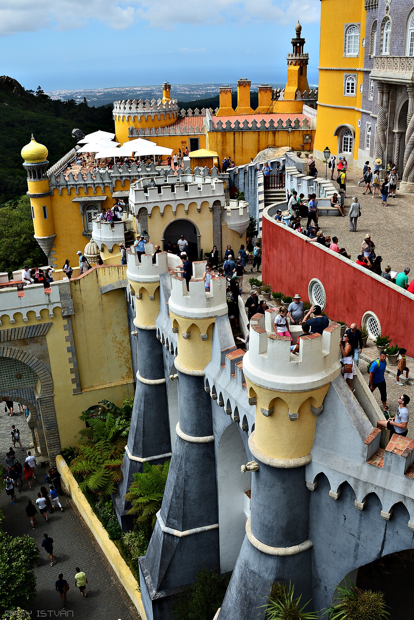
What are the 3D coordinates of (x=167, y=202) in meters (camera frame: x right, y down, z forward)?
(-1.71, -4.66, 25.23)

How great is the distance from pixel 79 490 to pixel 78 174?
2097cm

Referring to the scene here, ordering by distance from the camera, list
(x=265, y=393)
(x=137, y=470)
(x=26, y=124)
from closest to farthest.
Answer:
(x=265, y=393)
(x=137, y=470)
(x=26, y=124)

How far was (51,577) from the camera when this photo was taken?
2002cm

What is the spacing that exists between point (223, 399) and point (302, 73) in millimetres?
43774

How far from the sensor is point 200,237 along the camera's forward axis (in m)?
26.7

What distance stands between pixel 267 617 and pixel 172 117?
48563 millimetres

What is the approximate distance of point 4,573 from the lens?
17250 mm

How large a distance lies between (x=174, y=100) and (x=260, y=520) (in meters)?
49.5

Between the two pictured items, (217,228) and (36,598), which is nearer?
(36,598)

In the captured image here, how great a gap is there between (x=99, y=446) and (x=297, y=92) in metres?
36.7

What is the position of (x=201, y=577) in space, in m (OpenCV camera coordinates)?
(-0.15, 7.41, 16.12)

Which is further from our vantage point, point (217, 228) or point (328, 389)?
point (217, 228)

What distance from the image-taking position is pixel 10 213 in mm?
47375

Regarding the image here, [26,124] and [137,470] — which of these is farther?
[26,124]

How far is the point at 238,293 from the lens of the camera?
16266 millimetres

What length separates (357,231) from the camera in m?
21.7

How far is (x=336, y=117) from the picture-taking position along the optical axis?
35.7 meters

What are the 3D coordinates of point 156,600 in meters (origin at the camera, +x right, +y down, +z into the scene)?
(-1.42, 8.14, 16.30)

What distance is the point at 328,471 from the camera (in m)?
10.7

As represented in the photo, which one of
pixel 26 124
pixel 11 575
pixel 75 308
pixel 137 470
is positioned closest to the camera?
pixel 11 575

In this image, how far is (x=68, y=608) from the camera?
61.5 ft

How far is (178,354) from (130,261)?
15.3ft
